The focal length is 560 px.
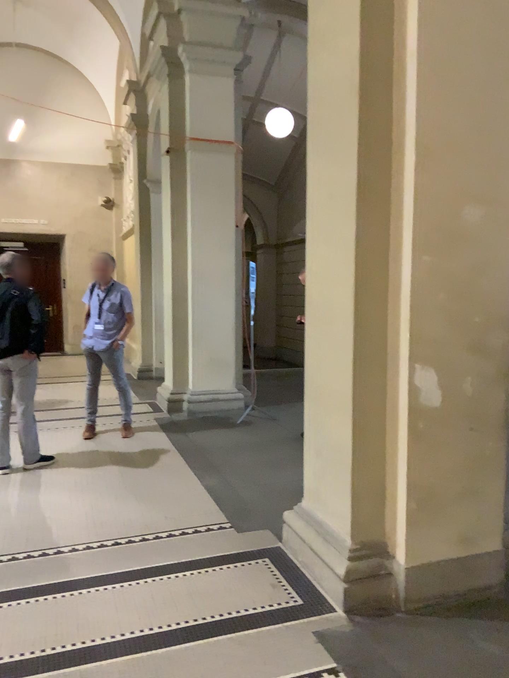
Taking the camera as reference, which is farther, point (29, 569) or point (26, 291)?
point (26, 291)

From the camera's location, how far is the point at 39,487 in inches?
164

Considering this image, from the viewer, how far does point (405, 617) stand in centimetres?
259

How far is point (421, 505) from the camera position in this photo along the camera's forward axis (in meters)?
2.65

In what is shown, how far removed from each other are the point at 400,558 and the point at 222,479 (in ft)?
6.51

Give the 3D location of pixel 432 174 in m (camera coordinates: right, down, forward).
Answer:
(0.79, -0.73, 2.54)

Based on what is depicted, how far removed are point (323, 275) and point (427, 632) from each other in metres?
1.71

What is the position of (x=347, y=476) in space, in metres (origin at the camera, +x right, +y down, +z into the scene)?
(0.45, 0.68, 2.76)

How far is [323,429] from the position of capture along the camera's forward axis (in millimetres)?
2914

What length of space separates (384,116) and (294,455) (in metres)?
3.13

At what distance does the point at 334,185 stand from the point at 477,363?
109cm

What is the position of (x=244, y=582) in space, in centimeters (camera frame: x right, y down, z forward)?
(-6, 124, 286)

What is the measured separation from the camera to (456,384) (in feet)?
8.68

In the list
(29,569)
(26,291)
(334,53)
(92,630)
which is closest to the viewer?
(92,630)

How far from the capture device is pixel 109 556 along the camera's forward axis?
314 cm

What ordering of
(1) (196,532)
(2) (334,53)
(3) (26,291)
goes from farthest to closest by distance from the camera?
(3) (26,291), (1) (196,532), (2) (334,53)

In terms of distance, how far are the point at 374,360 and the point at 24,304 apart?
3112mm

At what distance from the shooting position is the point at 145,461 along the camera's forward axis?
477 cm

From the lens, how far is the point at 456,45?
8.20 ft

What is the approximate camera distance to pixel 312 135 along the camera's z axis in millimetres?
2777

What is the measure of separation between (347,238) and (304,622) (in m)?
1.78

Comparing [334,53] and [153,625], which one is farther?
[334,53]
